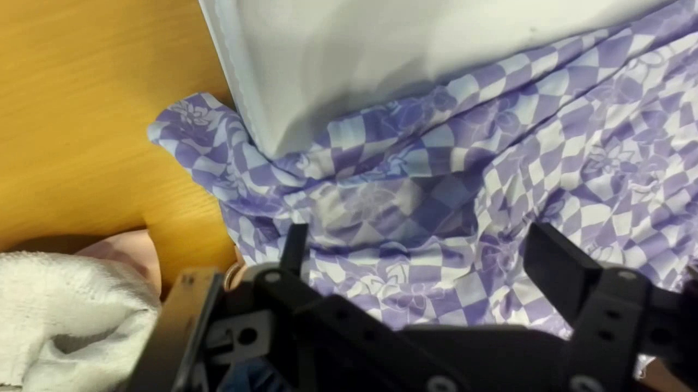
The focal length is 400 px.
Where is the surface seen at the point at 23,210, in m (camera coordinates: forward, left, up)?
(0.317, 0.256, -0.012)

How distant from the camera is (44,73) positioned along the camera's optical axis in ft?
0.907

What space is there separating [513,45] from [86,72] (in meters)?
0.280

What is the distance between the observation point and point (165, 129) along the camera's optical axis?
249mm

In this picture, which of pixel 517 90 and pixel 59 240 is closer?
pixel 517 90

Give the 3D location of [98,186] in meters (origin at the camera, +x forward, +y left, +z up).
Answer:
(0.324, 0.202, 0.008)

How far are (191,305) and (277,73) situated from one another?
3.91 inches

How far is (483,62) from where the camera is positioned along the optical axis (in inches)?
7.17

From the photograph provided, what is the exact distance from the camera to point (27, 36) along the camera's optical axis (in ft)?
0.865

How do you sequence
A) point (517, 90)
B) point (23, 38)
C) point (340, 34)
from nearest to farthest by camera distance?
point (340, 34) < point (517, 90) < point (23, 38)

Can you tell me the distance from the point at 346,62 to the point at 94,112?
0.753ft

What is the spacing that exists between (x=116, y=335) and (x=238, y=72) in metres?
0.264

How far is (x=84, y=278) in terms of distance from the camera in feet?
0.997

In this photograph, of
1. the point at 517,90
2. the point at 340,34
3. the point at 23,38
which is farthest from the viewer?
the point at 23,38

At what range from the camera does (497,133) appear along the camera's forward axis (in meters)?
0.185

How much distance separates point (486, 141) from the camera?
18.4 centimetres

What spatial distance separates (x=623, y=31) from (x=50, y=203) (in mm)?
400

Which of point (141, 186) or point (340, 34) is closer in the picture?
point (340, 34)

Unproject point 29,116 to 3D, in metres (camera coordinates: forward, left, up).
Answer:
(0.286, 0.228, 0.057)

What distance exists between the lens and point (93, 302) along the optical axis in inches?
12.00

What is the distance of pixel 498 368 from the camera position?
0.272ft

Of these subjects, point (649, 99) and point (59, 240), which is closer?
point (649, 99)

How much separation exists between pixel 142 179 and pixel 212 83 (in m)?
0.101
